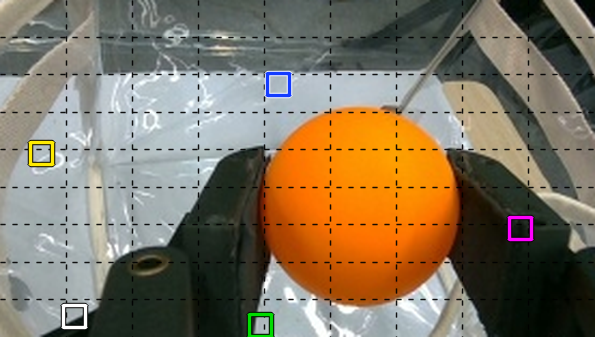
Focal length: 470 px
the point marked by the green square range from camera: 12.3 inches.
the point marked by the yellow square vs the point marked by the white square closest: The point marked by the white square.
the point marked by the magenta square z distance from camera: 2.7 inches.
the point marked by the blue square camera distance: 16.5 inches.
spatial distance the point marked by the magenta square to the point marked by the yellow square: 13.4 inches.
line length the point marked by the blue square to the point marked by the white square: 9.5 inches.
